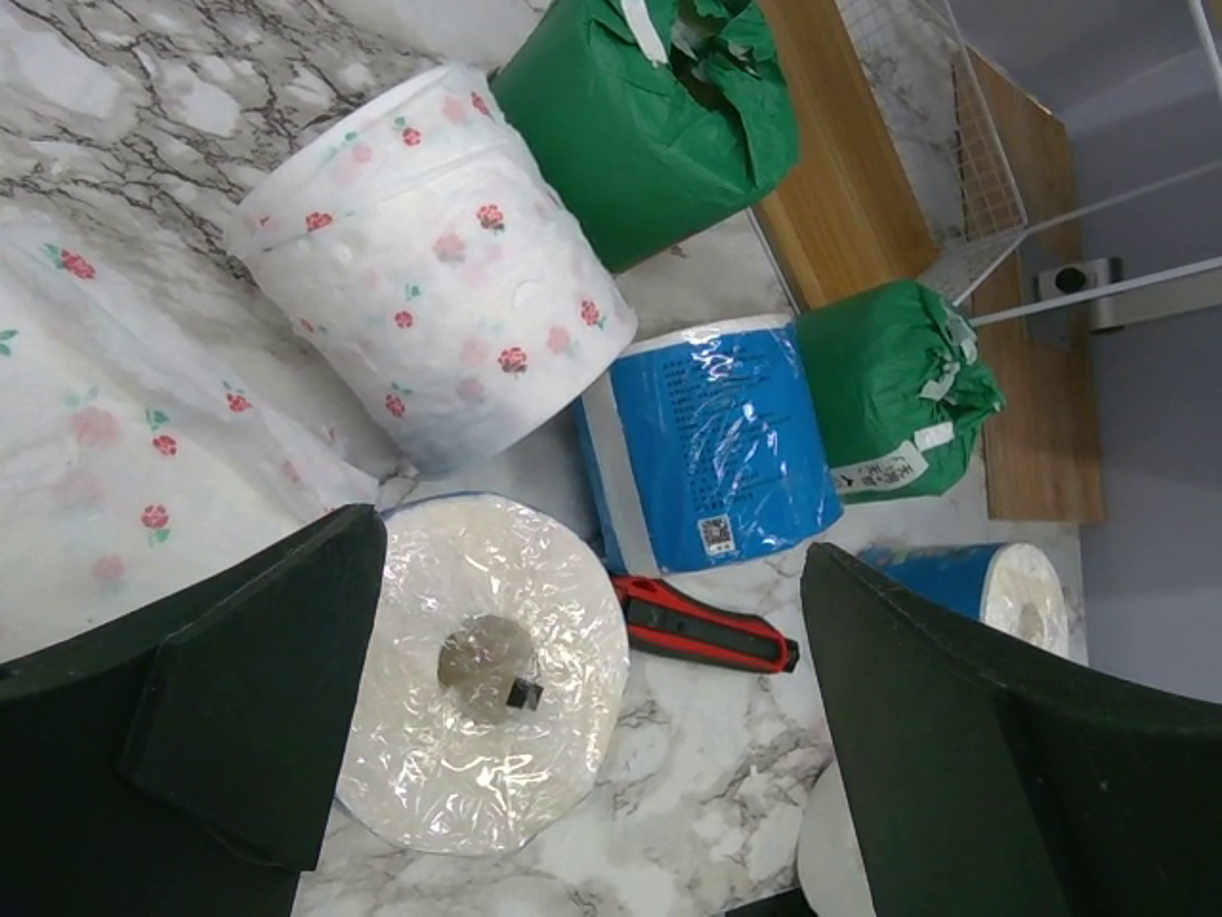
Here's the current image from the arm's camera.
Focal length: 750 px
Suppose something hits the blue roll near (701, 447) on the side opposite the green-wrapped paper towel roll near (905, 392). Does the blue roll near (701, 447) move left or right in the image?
right
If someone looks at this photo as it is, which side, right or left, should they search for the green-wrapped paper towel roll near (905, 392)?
right
